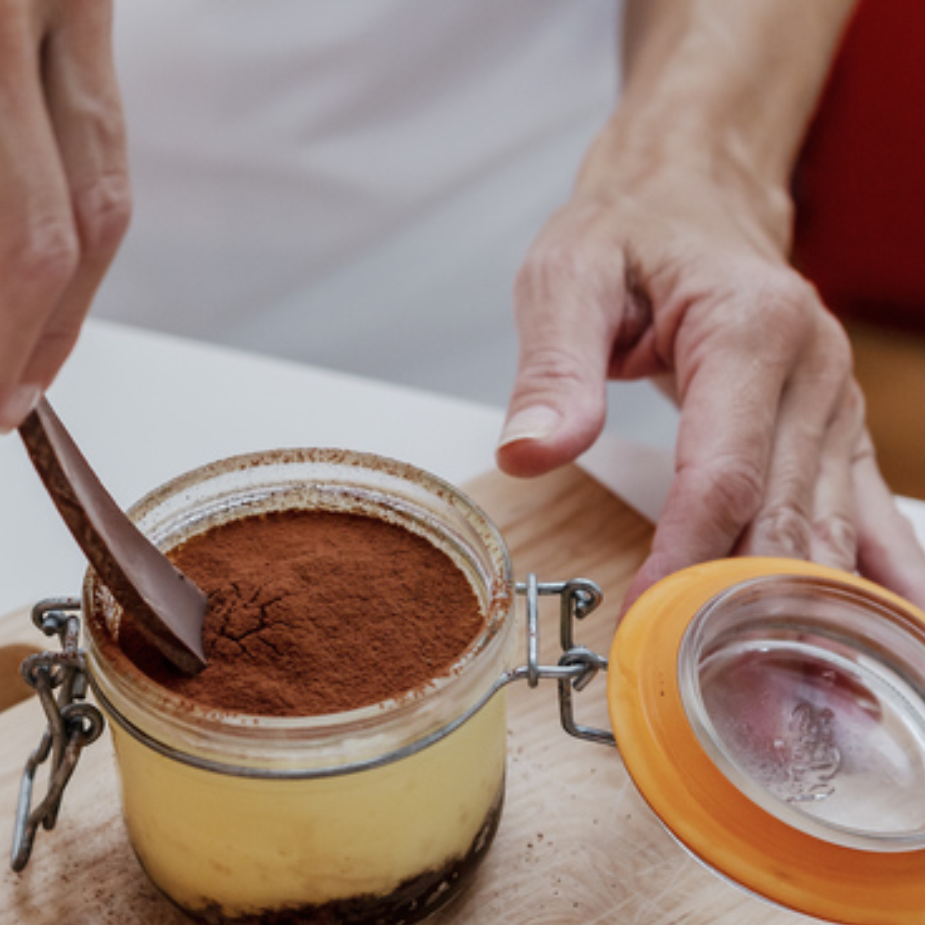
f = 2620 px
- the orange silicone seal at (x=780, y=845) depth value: 50.7 cm
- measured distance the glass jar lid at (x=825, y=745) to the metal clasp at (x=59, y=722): 15.9 cm
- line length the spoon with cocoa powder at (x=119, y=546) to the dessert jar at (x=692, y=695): 11.9 cm
